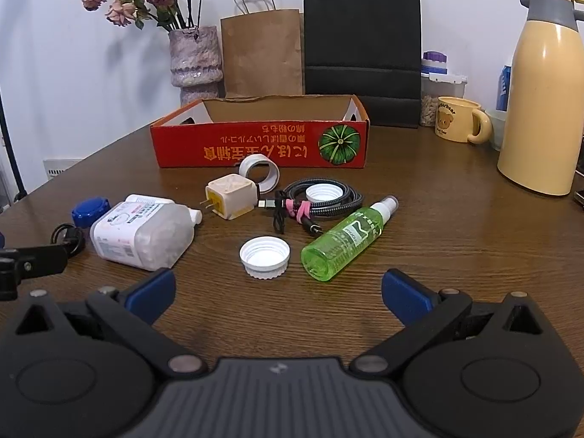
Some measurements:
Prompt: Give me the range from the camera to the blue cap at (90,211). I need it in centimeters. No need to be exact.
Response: Approx. 32 cm

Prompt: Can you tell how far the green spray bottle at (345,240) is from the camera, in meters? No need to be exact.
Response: Approx. 0.24 m

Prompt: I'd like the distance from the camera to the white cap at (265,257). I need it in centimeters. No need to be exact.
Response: Approx. 25 cm

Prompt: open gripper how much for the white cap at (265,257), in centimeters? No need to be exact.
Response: Approx. 4 cm

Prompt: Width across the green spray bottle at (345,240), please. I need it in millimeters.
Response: Approx. 31 mm

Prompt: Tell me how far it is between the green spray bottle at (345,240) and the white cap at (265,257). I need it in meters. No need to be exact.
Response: Approx. 0.06 m

